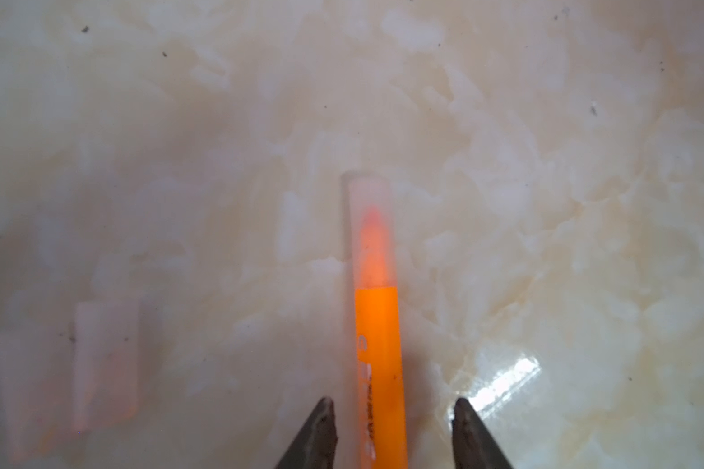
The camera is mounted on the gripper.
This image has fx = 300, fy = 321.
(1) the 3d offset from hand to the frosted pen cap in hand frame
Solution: 0.6 cm to the left, 4.3 cm up, 4.6 cm forward
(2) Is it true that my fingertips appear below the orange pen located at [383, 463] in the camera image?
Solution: no
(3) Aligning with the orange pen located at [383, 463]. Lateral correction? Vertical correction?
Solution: 0.2 cm to the left, 1.4 cm down
